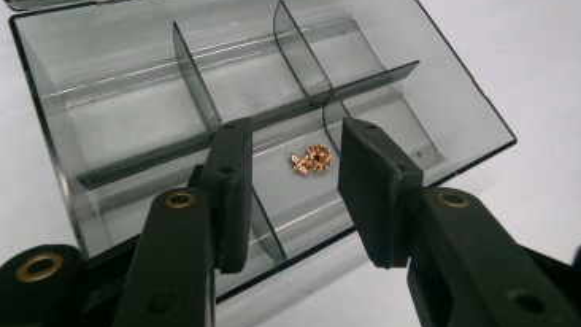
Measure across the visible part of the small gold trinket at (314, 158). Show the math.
Real size ≈ 2.1 cm
Opposite edges: (293, 164), (330, 154)
Apparent size = √((330 − 293)² + (164 − 154)²) = 38 px
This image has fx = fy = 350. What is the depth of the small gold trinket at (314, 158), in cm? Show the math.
Distance = focal length × real size ÷ apparent size = 350 × 2.1 ÷ 38 = 19.3 cm
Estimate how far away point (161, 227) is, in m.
0.062
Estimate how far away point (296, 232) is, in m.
0.163
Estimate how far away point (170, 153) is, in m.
0.148
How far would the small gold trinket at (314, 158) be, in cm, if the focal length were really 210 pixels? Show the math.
Distance = focal length × real size ÷ apparent size = 210 × 2.1 ÷ 38 = 11.6 cm
